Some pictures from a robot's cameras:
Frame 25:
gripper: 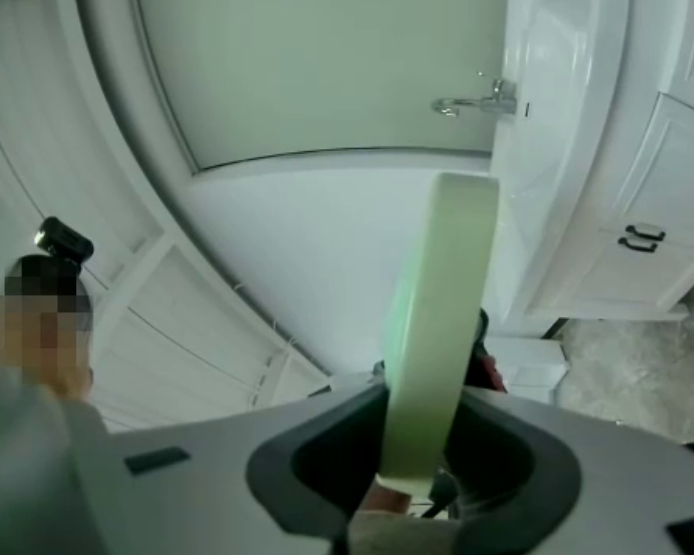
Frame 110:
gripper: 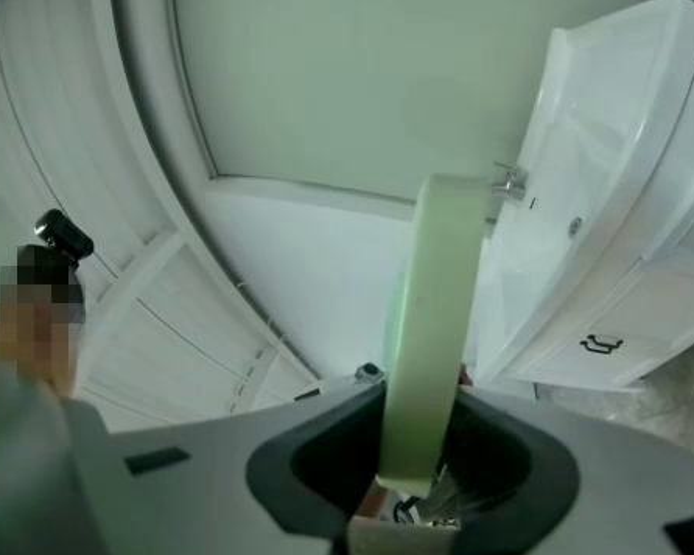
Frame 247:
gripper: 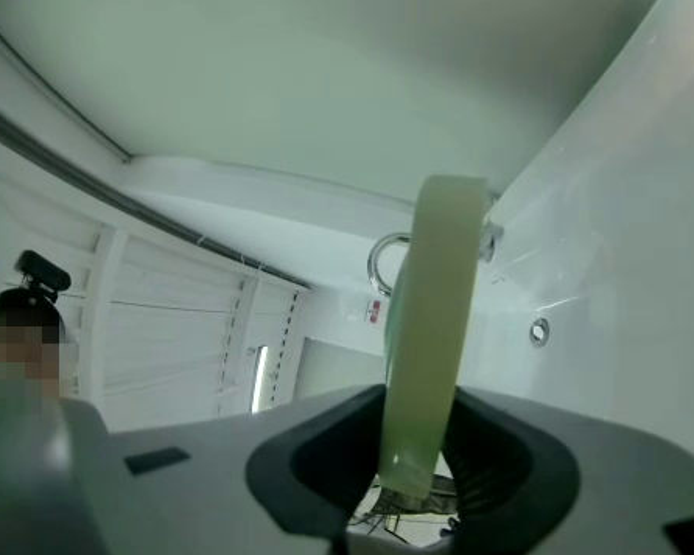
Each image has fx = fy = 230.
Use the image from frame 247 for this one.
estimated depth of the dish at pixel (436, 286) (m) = 0.08
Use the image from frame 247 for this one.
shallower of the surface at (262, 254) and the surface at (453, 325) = surface at (453, 325)
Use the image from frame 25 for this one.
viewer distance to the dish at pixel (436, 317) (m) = 0.07
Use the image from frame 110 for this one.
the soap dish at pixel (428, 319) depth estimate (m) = 0.08
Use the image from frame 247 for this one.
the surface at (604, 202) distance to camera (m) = 0.15
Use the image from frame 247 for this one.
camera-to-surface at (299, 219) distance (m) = 0.81
